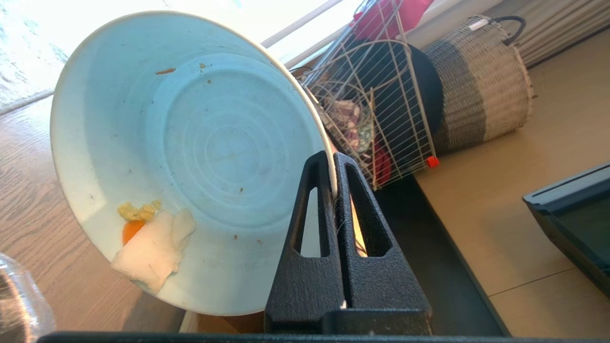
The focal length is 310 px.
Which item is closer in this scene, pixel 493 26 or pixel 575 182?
pixel 575 182

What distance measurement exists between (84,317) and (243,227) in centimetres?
57.7

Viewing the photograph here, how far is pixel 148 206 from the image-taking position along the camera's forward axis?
0.564 feet

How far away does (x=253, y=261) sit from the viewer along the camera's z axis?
173 millimetres

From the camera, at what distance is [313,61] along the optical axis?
52.58 inches

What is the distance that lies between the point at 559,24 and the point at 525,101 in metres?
0.473

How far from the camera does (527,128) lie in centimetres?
101.8

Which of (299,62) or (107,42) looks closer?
(107,42)

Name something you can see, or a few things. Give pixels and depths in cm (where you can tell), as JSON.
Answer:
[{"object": "wicker basket", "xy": [481, 81], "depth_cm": 95.3}, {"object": "wire basket", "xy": [377, 109]}, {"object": "dish", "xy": [191, 157], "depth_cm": 17.7}]

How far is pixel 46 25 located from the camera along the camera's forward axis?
0.796 meters

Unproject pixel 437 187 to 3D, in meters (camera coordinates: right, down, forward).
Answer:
(0.455, 0.051, 1.059)

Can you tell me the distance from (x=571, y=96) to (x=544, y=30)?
1.027 ft

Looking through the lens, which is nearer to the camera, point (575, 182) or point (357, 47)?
point (575, 182)

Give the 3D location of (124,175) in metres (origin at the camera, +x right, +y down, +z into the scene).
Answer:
(-0.099, 0.001, 0.165)

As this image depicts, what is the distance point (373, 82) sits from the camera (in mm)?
965

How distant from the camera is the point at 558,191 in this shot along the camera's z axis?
706 mm

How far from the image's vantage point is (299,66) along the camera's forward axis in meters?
1.345

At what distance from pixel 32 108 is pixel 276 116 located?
77.1cm
